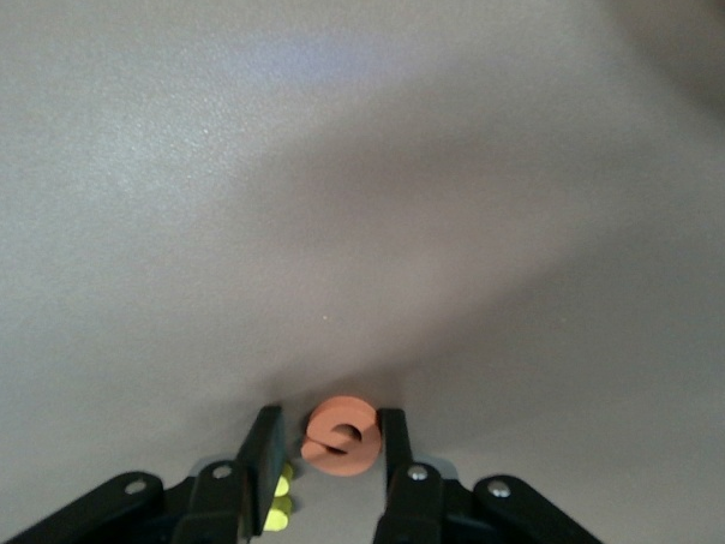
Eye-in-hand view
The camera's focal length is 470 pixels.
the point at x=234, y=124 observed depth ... 13.3 centimeters.
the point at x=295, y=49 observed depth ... 12.8 centimeters.
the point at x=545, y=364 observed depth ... 15.0 centimeters.
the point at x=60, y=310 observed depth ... 14.8 centimeters.
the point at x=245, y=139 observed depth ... 13.4 centimeters.
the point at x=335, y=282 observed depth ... 14.4 centimeters.
